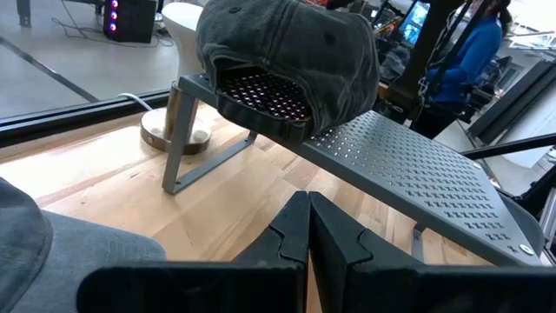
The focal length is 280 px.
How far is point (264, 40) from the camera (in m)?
0.227
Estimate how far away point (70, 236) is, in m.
0.213
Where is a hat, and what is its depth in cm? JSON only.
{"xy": [287, 61], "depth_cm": 23.0}
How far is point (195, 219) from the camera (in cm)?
30.9
